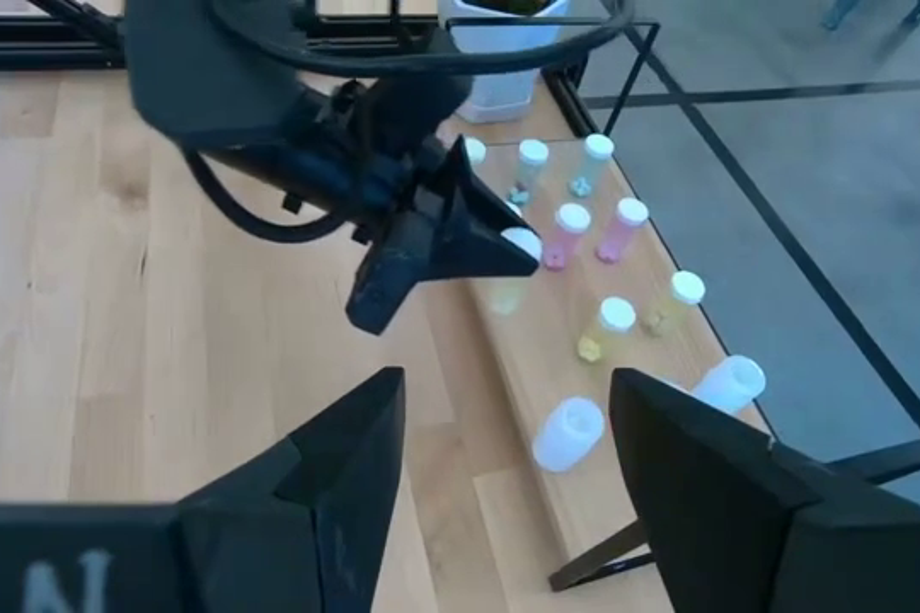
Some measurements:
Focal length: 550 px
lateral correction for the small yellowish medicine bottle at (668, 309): right
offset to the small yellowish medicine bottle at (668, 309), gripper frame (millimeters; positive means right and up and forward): [166, -109, 318]
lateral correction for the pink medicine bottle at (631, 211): right
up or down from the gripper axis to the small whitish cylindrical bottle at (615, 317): down
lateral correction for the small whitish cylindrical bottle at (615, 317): right
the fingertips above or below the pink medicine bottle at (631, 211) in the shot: below
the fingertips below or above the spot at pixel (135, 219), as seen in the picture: below
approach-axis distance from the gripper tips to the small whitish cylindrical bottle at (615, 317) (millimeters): 273
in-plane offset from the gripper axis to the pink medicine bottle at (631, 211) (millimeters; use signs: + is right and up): [142, -40]
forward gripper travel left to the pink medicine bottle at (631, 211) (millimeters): 365
